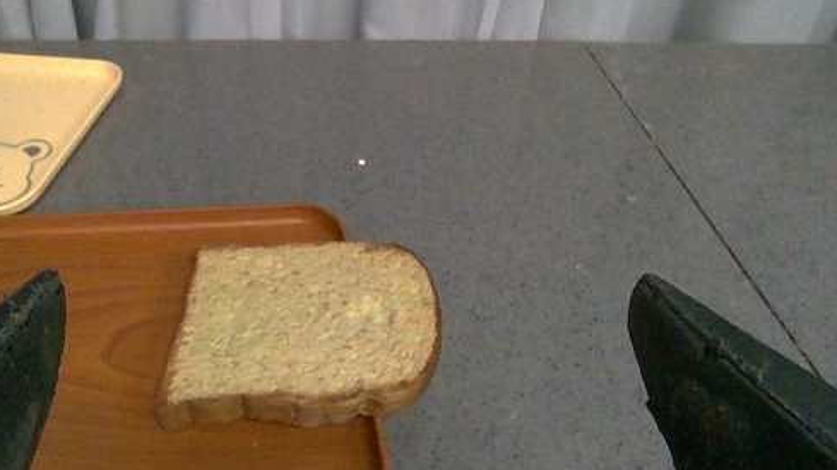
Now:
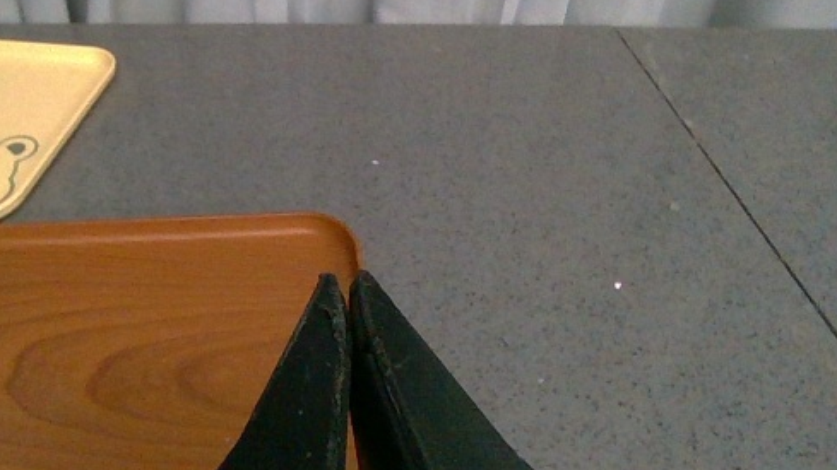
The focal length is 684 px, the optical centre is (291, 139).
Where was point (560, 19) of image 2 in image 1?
[533, 35]
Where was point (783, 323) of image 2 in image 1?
[722, 297]
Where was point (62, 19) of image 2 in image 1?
[71, 36]
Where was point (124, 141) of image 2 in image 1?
[130, 144]
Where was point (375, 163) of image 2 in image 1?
[361, 162]
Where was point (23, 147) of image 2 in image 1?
[38, 150]
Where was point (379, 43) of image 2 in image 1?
[365, 57]
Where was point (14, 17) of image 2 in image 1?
[26, 34]
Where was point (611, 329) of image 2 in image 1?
[571, 303]
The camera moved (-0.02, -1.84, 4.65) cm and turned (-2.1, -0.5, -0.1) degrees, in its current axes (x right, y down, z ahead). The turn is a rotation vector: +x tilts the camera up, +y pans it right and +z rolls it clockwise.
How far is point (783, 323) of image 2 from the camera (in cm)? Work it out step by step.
Same point in image 1: (722, 297)
Lens distortion: small
Corrected for the turn = (722, 297) rotated by (2.1, 0.5, 0.1) degrees = (727, 272)
Disparity in x = 727 - 783 = -56 px
Pixels from centre = 727 - 291 = 436 px
Depth = (focal length * move right - pixels from centre * move ahead) / disparity = (684 * (-0.02) - 436 * 4.65) / (-56) = (-13.68 - 2027.4) / (-56) = -2041.08 / (-56) = 36.4 cm
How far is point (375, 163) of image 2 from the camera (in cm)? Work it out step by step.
Same point in image 1: (361, 162)
Lens distortion: small
Corrected for the turn = (361, 162) rotated by (2.1, 0.5, 0.1) degrees = (367, 137)
Disparity in y = 137 - 163 = -26 px
Pixels from centre = 137 - 139 = -2 px
Depth = (focal length * move down - pixels from centre * move ahead) / disparity = (684 * (-1.84) - (-2) * 4.65) / (-26) = (-1258.56 - (-9.3)) / (-26) = -1249.26 / (-26) = 48.0 cm
